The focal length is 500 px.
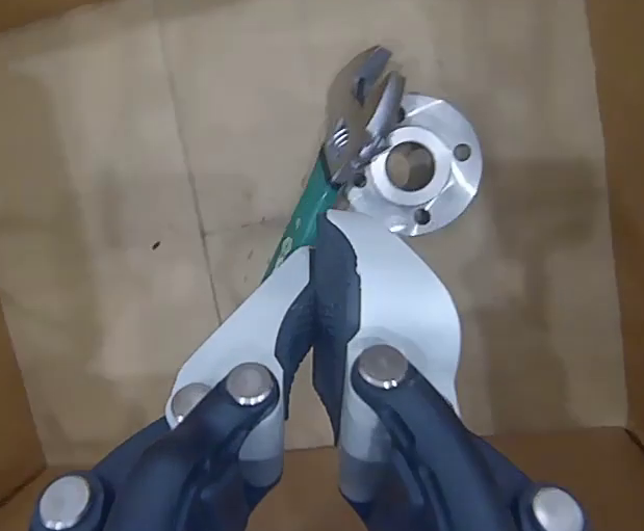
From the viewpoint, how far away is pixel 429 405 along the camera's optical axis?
0.245 ft

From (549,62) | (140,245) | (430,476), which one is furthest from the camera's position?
(140,245)

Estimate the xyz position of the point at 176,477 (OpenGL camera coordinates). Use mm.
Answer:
(-22, -31, -74)

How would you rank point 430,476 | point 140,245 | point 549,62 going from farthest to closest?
point 140,245 → point 549,62 → point 430,476

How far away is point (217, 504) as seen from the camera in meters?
0.081

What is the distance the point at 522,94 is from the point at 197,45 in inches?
5.45

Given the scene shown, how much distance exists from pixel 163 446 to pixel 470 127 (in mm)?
162

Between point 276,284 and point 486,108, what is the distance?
0.130m

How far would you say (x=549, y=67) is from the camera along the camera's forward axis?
0.619ft

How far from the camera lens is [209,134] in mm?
218

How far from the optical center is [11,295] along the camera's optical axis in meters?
0.250

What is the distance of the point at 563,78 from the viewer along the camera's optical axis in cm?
18.9

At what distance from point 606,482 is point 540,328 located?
62mm

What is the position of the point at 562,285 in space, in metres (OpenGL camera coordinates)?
(0.099, -0.008, -0.204)

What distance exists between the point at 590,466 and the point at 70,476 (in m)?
0.190

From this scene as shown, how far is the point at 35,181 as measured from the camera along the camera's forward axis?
0.776ft

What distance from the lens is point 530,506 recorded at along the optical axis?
67mm

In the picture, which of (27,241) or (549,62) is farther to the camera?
(27,241)

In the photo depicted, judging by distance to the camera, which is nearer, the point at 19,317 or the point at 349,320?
the point at 349,320

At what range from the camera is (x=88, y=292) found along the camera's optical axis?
0.243m

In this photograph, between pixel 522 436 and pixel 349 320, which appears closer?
pixel 349 320

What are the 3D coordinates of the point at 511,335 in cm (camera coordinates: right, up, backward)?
(8.0, -3.0, -21.2)
